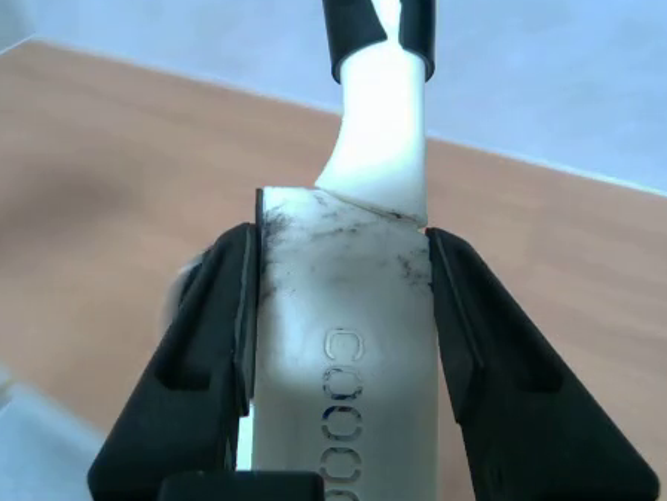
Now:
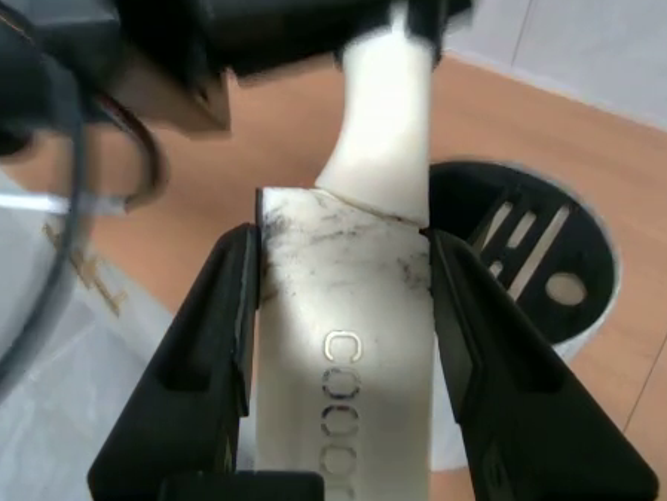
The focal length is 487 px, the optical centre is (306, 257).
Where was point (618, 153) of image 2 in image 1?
[451, 180]
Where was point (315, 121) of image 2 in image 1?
[177, 182]
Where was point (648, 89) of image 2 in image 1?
[467, 121]
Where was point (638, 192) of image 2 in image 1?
[468, 214]
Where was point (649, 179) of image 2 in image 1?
[478, 201]
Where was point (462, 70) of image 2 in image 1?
[314, 117]
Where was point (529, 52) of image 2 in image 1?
hidden
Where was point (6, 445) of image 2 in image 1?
out of view
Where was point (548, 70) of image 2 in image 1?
hidden
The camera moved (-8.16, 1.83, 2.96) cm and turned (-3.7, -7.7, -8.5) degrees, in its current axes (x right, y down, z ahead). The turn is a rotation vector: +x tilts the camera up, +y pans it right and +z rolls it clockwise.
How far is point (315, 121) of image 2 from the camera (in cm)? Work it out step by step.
Same point in image 1: (177, 182)
Lens distortion: small
Without the rotation = (177, 182) rotated by (3.7, 7.7, 8.5) degrees = (258, 138)
Parallax in x = 258 - 315 = -57 px
Pixels from centre = 258 - 306 = -48 px
Depth = (focal length * move right - pixels from centre * move ahead) / parallax = (487 * (-8.16) - (-48) * 2.96) / (-57) = (-3973.92 - (-142.08)) / (-57) = -3831.84 / (-57) = 67.2 cm
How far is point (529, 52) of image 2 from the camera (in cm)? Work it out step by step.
Same point in image 1: hidden, so can't triangulate
Estimated depth ~ 65.5 cm
